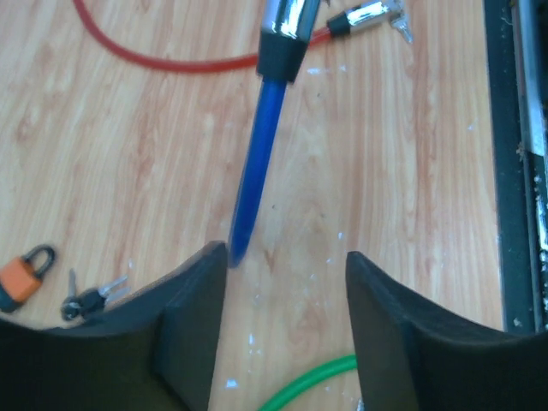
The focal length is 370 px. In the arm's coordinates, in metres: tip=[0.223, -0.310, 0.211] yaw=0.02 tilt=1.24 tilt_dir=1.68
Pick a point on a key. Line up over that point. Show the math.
Key: pixel (69, 307)
Where the gripper would land: (341, 305)
Error right in the picture: about -0.268 m
Error up in the picture: about -0.006 m
Picture right, in the arm's axes = (cos(yaw), sin(yaw)) = (cos(0.02), sin(0.02)) = (1.000, 0.020)
Picture up, in the arm's axes = (-sin(yaw), cos(yaw)) = (-0.020, 1.000)
Move = error right * picture right + error up * picture up = -0.268 * (1.000, 0.020) + (-0.006) * (-0.020, 1.000) = (-0.268, -0.011) m
Goal = tip + move = (0.223, -0.310) + (-0.268, -0.011) = (-0.045, -0.321) m
Distance to move = sqrt((-0.268)^2 + (-0.011)^2) = 0.268 m
Already lined up (within 0.02 m)? 0.268 >= 0.02, so no
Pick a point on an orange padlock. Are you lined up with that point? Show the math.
Orange padlock: pixel (14, 282)
Where the gripper would land: (341, 305)
Error right in the picture: about -0.335 m
Error up in the picture: about 0.019 m
Picture right, in the arm's axes = (cos(yaw), sin(yaw)) = (cos(0.02), sin(0.02)) = (1.000, 0.020)
Picture up, in the arm's axes = (-sin(yaw), cos(yaw)) = (-0.020, 1.000)
Move = error right * picture right + error up * picture up = -0.335 * (1.000, 0.020) + 0.019 * (-0.020, 1.000) = (-0.335, 0.012) m
Goal = tip + move = (0.223, -0.310) + (-0.335, 0.012) = (-0.112, -0.298) m
Distance to move = sqrt((-0.335)^2 + 0.012^2) = 0.335 m
Lined up (within 0.02 m)? 0.335 >= 0.02, so no
